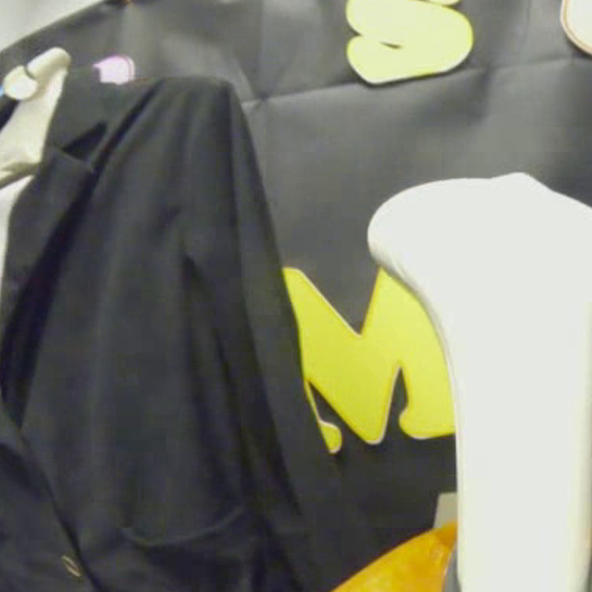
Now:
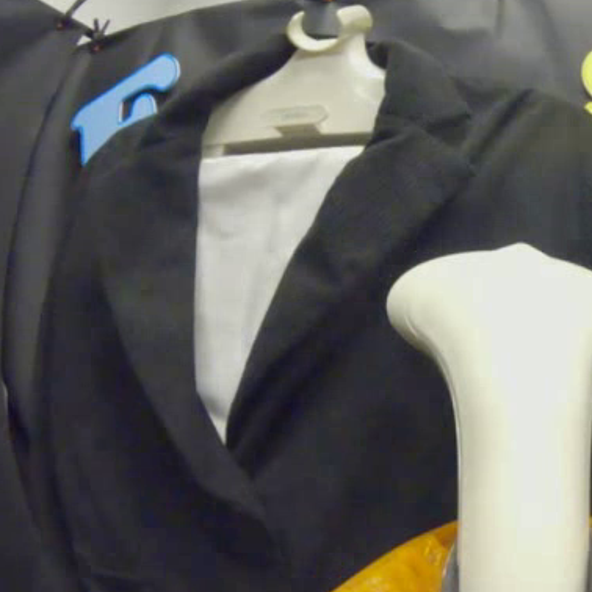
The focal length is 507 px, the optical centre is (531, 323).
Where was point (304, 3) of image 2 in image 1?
[107, 10]
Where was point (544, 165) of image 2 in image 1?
[142, 145]
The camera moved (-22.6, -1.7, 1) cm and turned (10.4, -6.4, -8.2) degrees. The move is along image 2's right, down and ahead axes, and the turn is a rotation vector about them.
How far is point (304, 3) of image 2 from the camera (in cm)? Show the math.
Match in image 1: (107, 10)
Lens distortion: too large to triangulate
Estimated depth: about 68.5 cm
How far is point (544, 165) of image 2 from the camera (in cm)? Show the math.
Match in image 1: (142, 145)
Lens distortion: too large to triangulate
Estimated depth: about 28.8 cm
